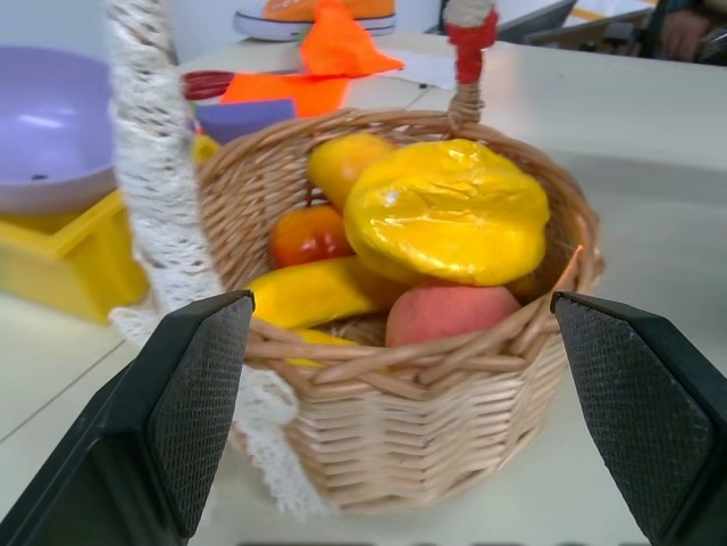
checking depth order, the surface at column 476, row 85 or the surface at column 353, row 393 nearer the camera? Answer: The closer one is the surface at column 353, row 393.
depth of the surface at column 528, row 171
Give it in mm. A rough figure will do. Answer: That's 236 millimetres.
Depth of the surface at column 501, row 396 from the viewer? Give it in mm. A rough figure will do. Answer: Close to 149 millimetres.
Which is nearer in depth, the surface at column 86, row 291 or the surface at column 278, row 312? Answer: That's the surface at column 278, row 312.
Work out how far the surface at column 39, row 433 is from the camera's viewpoint. Give it in mm. A rough figure will do. Answer: Looks like 236 millimetres.
